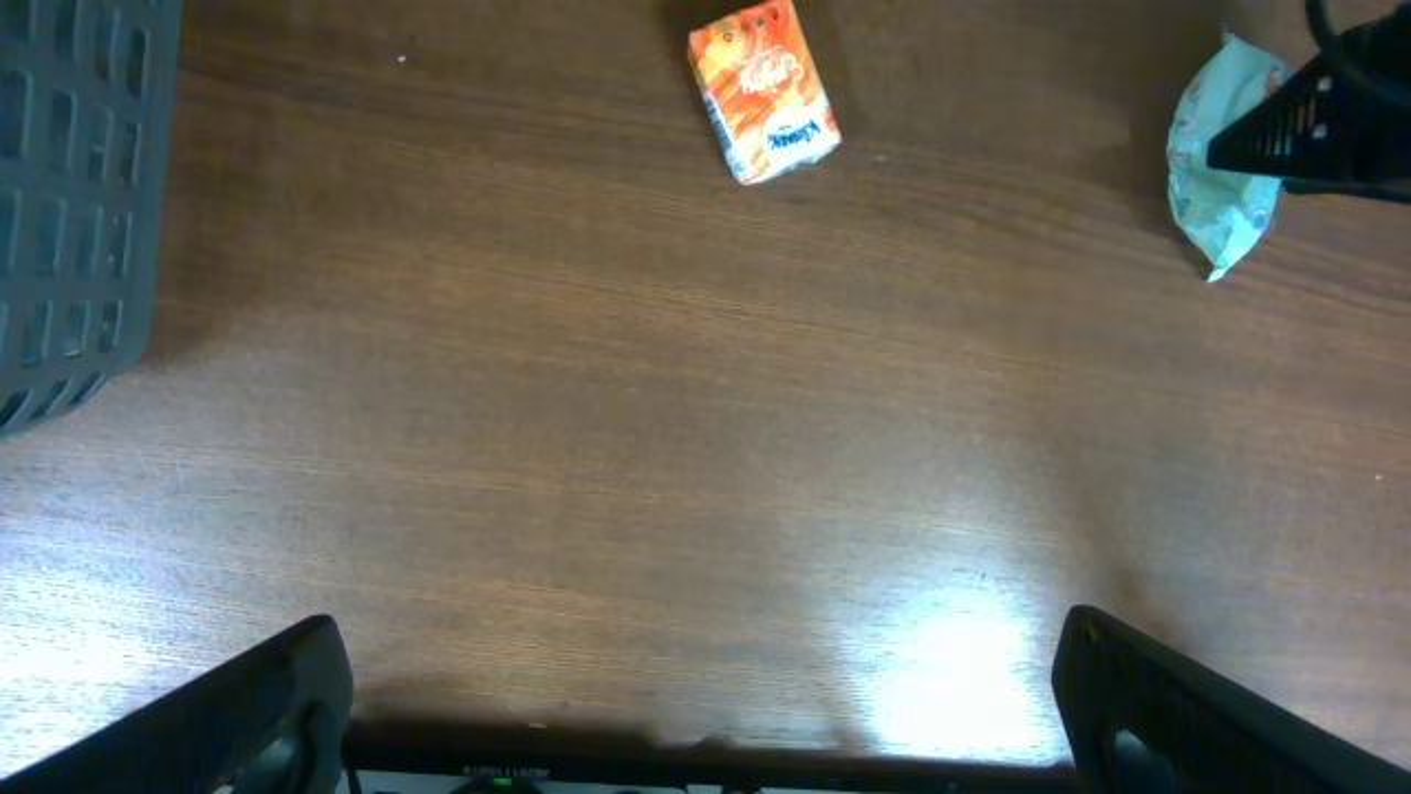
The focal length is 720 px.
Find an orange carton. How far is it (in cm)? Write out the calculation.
Pixel: (752, 62)
Endpoints: (708, 112), (815, 72)
Apparent size = √((815 - 708)² + (112 - 72)²) = 114 px
True size ≈ 5.5 cm
Distance from the camera = focal length × true size / apparent size = 720 × 5.5 / 114 = 34.7 cm
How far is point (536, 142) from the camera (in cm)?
35.6
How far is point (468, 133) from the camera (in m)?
0.35
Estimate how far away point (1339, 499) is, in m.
0.46
